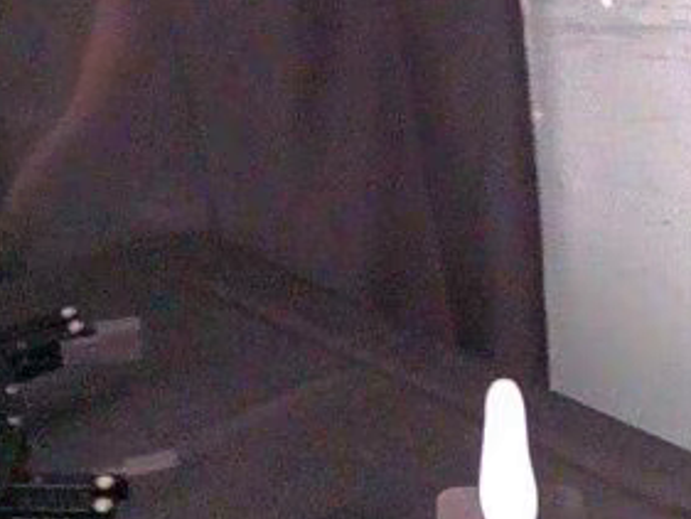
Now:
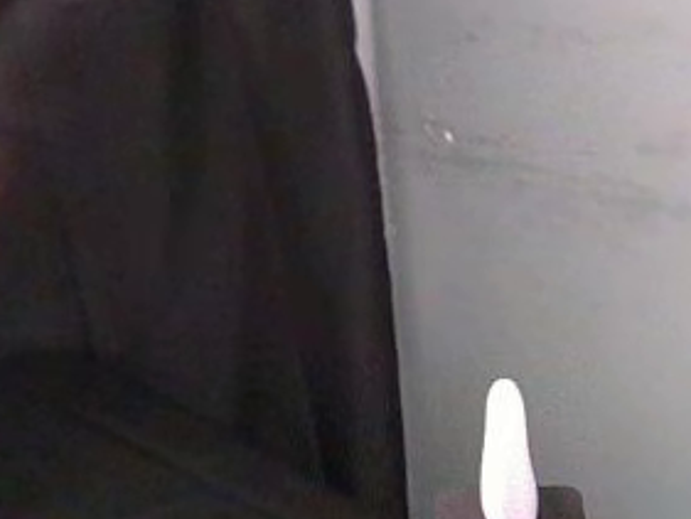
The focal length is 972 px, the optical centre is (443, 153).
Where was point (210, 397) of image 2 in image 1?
[343, 286]
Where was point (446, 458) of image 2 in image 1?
[593, 356]
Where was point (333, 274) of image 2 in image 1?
[474, 156]
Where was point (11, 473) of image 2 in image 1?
[149, 347]
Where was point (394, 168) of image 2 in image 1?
[541, 41]
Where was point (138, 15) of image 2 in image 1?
out of view
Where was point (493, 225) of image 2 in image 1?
[655, 97]
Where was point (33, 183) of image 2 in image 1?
[159, 52]
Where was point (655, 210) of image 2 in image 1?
out of view
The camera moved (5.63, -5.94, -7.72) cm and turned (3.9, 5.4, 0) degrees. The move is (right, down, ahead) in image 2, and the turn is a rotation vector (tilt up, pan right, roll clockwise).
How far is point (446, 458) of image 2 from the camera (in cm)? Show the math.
Match in image 1: (593, 356)
Lens distortion: small
With the camera's turn undone = (593, 356) rotated by (-3.9, -5.4, 0) degrees = (502, 424)
Shift in x = 502 − 446 = 56 px
Pixels from centre = 502 − 443 = 59 px
Depth = (focal length × move right − pixels from centre × move ahead) ÷ shift = (972 × 5.63 − 59 × (-7.72)) ÷ 56 = (5472.36 − (-455.48)) ÷ 56 = 5927.84 ÷ 56 = 105.9 cm
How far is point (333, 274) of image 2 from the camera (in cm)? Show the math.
Match in image 1: (474, 156)
Lens distortion: small
With the camera's turn undone = (474, 156) rotated by (-3.9, -5.4, 0) degrees = (382, 222)
Shift in y = 222 − 274 = -52 px
Pixels from centre = 222 − 153 = 69 px
Depth = (focal length × move down − pixels from centre × move ahead) ÷ shift = (972 × (-5.94) − 69 × (-7.72)) ÷ (-52) = (-5773.68 − (-532.68)) ÷ (-52) = -5241 ÷ (-52) = 100.8 cm
